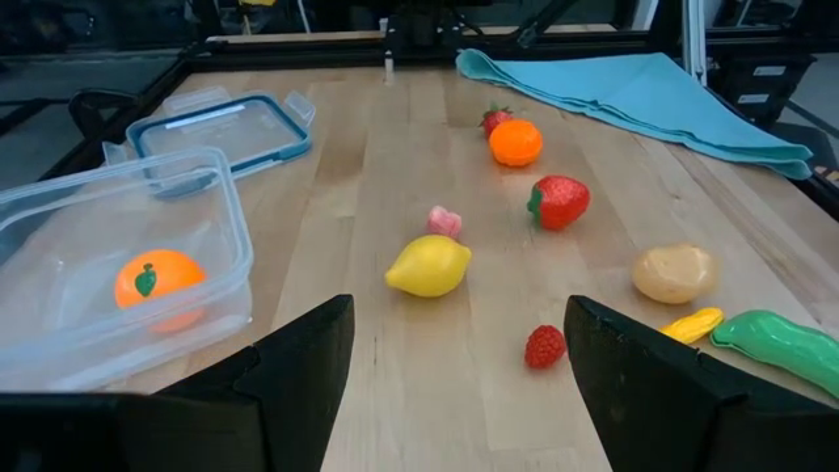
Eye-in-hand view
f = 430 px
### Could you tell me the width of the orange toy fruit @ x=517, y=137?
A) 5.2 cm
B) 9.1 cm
A

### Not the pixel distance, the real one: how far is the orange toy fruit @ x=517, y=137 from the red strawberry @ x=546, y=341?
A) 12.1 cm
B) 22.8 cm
B

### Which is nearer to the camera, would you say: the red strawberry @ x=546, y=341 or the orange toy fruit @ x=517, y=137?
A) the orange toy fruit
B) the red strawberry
B

